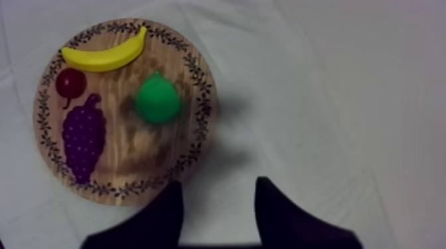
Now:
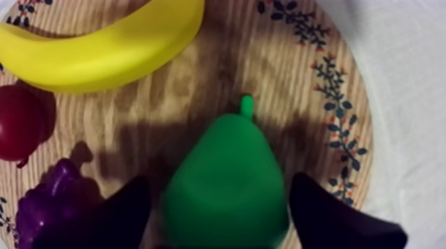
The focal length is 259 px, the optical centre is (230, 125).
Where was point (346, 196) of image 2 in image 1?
[206, 105]
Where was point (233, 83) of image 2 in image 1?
[155, 67]
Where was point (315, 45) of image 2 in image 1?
[183, 50]
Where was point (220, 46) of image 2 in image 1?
[150, 55]
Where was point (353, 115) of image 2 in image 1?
[202, 73]
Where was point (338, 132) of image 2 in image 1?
[196, 80]
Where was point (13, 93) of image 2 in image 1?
[74, 70]
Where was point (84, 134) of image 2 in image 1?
[99, 91]
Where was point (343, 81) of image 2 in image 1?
[196, 61]
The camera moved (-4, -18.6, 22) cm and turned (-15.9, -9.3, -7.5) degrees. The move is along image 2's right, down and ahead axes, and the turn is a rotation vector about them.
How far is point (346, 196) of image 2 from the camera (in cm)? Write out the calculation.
In image 1: (206, 105)
Lens distortion: too large to triangulate
Depth ≈ 15.5 cm
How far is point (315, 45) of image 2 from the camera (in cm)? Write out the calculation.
In image 1: (183, 50)
Lens distortion: too large to triangulate
Depth ≈ 14.1 cm
